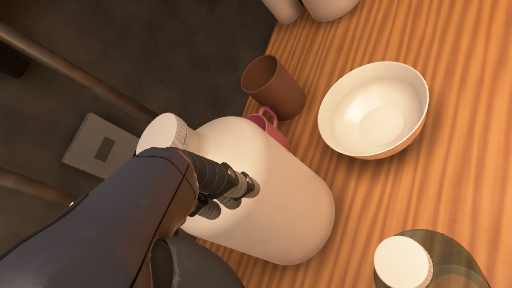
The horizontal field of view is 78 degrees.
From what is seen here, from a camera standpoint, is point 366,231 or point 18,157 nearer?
point 366,231

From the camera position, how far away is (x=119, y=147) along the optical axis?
53.74 inches

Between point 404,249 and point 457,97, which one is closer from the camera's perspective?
point 404,249

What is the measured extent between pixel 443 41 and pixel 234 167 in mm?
489

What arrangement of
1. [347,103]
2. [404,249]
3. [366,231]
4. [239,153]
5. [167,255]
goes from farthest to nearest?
[347,103], [366,231], [239,153], [404,249], [167,255]

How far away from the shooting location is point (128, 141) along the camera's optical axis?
54.92 inches

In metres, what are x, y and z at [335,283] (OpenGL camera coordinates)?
(0.131, -0.231, -0.523)

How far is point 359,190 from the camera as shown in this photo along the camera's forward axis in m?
0.571

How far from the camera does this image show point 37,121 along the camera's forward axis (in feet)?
3.840

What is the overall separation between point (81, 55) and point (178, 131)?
1139 mm

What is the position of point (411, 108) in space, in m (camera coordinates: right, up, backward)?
(0.277, 0.063, -0.564)

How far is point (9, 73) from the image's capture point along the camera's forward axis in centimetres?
106.2

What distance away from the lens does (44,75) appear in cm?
118.4

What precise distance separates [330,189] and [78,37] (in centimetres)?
119.7

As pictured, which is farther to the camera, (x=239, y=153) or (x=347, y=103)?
(x=347, y=103)

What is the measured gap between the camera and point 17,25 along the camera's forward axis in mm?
1118

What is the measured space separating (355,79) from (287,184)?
28.6 centimetres

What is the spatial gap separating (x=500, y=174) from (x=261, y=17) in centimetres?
190.8

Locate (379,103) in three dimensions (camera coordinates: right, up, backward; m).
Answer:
(0.240, 0.079, -0.616)

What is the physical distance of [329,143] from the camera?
1.858 ft

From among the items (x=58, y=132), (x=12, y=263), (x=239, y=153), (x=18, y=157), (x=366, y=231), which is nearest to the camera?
(x=12, y=263)

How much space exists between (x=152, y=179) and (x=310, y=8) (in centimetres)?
80.7

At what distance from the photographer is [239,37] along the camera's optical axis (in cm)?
196.1
